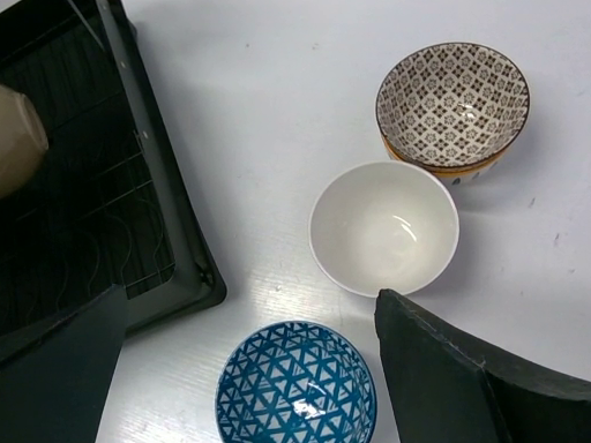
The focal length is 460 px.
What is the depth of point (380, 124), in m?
0.377
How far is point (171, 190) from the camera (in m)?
0.428
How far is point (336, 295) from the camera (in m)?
0.414
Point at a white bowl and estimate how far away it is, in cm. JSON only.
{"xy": [384, 227], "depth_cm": 40.8}
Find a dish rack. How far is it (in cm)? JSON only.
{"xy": [105, 218], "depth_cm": 48.2}
